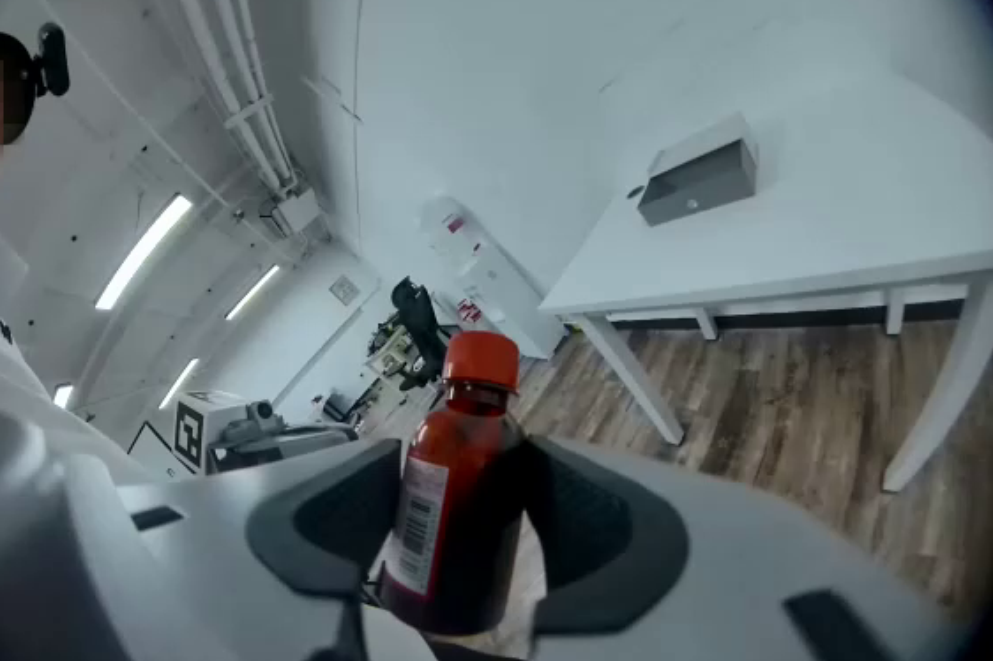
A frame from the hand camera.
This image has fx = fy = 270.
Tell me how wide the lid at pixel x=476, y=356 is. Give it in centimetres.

It's about 1.8 cm across.

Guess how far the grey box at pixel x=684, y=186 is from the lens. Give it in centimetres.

Maybe 38.4 cm.

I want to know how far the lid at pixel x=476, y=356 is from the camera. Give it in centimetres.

Around 9.7 cm.

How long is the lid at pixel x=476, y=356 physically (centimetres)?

2.6 cm.

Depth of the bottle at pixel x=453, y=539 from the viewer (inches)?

About 2.9 in from the camera.

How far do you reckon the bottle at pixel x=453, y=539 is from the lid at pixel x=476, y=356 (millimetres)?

It's about 65 mm.

